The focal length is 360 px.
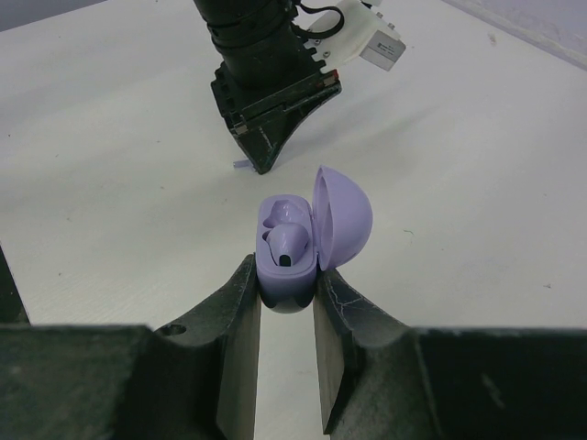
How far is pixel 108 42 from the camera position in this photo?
0.504m

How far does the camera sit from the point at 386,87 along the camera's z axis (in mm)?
456

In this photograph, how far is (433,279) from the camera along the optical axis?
0.308 metres

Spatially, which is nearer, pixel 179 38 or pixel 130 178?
pixel 130 178

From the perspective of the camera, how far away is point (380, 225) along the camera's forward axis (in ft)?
1.109

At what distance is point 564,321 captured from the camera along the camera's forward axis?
28.8cm

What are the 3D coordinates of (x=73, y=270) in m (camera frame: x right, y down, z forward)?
(-0.191, 0.043, 0.309)

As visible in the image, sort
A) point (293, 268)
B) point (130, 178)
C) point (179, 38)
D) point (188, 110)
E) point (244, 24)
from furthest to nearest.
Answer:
point (179, 38) > point (188, 110) > point (130, 178) > point (244, 24) > point (293, 268)

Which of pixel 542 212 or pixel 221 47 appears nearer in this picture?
pixel 221 47

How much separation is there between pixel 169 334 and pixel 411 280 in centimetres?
26.9

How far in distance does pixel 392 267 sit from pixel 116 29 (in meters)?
0.519

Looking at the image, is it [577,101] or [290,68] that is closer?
[290,68]

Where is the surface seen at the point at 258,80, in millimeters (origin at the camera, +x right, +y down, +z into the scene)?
(-27, -106, 269)

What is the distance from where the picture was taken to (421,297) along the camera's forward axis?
0.980ft

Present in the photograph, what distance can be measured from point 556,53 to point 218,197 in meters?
0.513

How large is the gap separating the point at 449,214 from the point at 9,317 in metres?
0.396

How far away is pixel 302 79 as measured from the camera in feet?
0.885

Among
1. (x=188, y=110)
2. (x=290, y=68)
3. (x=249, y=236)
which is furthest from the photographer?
(x=188, y=110)

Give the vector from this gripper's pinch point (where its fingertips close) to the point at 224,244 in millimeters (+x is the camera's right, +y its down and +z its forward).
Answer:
(-61, 4, 176)

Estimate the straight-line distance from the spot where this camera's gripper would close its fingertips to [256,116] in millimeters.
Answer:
169

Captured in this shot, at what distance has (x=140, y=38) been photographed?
51.1 cm

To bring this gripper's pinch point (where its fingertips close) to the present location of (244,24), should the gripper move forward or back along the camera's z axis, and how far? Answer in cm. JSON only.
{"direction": "forward", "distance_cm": 8.2}

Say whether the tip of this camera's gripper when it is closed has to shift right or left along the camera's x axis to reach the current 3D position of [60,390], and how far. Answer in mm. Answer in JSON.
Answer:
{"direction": "left", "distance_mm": 18}

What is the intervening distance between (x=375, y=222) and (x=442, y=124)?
17.0 cm

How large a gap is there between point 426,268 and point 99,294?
280mm

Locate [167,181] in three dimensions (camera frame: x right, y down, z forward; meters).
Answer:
(-0.129, -0.041, 0.366)

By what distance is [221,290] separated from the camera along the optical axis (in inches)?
4.09
